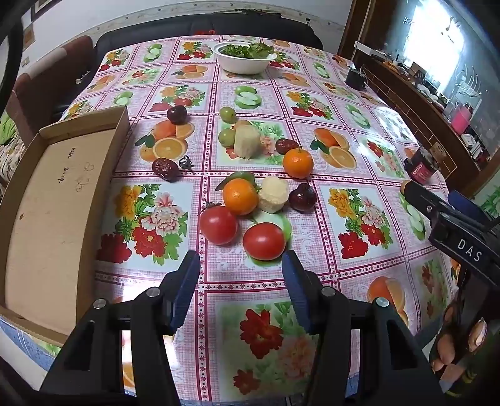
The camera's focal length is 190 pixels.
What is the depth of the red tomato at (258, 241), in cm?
15.5
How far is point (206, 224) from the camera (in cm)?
15.4
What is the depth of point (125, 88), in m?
0.31
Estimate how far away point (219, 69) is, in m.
0.37
